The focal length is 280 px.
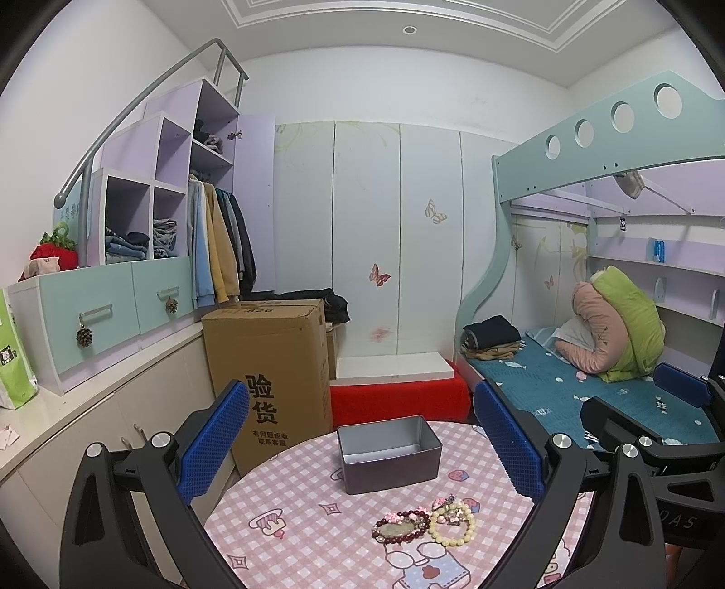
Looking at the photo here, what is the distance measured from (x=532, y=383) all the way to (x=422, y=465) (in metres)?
1.092

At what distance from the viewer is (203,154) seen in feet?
3.689

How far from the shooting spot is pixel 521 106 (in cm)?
147.1

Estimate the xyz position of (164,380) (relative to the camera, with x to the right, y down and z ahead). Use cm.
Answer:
(-63.9, 24.5, 70.6)

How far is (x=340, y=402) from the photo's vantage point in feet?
4.587

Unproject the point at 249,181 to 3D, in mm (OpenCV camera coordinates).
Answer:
(-677, -724, 1448)

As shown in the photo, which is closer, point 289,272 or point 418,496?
point 418,496

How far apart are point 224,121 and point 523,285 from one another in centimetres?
226.4

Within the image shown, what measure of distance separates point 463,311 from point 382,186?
917 millimetres

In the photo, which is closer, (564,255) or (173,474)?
(173,474)

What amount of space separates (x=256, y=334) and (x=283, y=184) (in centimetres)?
103.3

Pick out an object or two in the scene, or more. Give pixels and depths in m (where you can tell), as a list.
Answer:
- cardboard carton (271,362): 0.971 m
- pale yellow bead bracelet (453,520)
- open grey tin box (389,453)
- round table (316,489): 0.355 m
- dark red bead bracelet (401,525)

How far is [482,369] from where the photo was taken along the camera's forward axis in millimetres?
1388

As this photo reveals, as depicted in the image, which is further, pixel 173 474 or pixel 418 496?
pixel 418 496

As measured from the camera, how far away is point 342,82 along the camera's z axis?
4.687 feet

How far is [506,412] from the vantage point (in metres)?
0.083

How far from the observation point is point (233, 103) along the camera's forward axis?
47.75 inches

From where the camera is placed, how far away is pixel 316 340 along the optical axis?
3.338 ft
